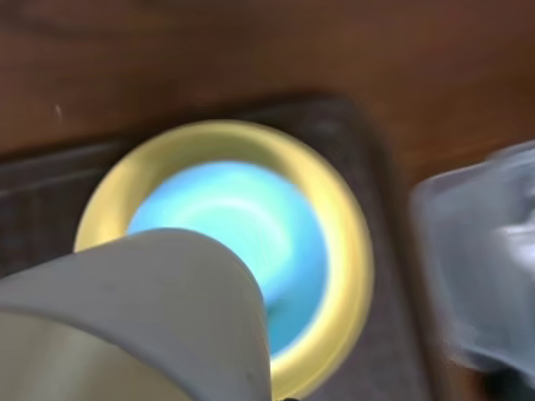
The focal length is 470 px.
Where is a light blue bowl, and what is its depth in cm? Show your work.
Location: (227, 200)
Endpoints: (172, 177), (320, 301)
Size in the image = sqrt((320 - 172)^2 + (301 - 177)^2) = 193 px
True size: about 12.4 cm
Depth = focal length * true size / size in the image = 470 * 12.4 / 193 = 30.2 cm
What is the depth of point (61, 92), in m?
0.311
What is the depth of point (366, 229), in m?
0.328
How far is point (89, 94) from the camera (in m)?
0.313
